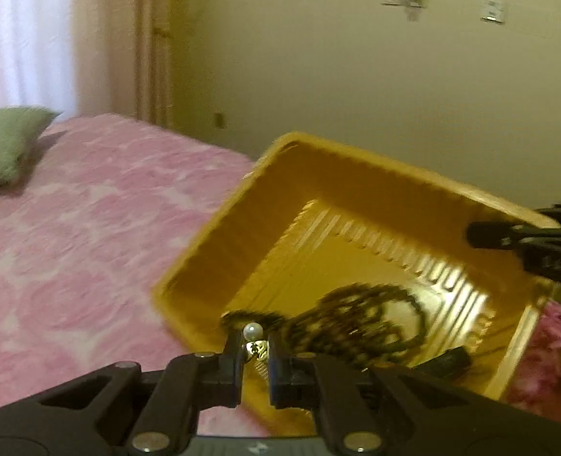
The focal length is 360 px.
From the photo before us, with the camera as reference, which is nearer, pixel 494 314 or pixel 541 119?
pixel 494 314

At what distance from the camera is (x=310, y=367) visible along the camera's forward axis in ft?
0.320

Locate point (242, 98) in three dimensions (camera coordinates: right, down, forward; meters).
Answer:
(-0.187, -0.671, 1.784)

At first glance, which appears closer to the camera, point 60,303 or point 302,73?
point 60,303

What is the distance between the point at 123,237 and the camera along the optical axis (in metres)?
0.438

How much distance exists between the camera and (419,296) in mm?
264

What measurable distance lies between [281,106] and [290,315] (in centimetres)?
148.3

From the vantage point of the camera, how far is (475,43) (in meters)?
0.961

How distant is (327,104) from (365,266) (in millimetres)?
1293

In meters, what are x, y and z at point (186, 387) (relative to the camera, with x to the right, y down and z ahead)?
(-0.022, 0.038, 0.078)

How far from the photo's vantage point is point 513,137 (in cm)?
99.1

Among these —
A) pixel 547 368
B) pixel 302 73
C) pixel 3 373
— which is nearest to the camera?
pixel 3 373

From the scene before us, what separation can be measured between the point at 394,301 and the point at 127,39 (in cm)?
185.6

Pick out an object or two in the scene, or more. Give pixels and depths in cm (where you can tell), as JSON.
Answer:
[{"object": "yellow plastic tray", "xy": [214, 240], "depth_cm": 31.0}, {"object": "dark beaded necklace", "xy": [364, 327]}, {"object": "pearl earring", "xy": [253, 332]}]

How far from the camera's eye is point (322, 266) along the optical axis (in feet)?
1.038

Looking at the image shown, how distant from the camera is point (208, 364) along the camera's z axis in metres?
0.097

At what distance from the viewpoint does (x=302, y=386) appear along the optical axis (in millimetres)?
93

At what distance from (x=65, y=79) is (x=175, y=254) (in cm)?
156.3
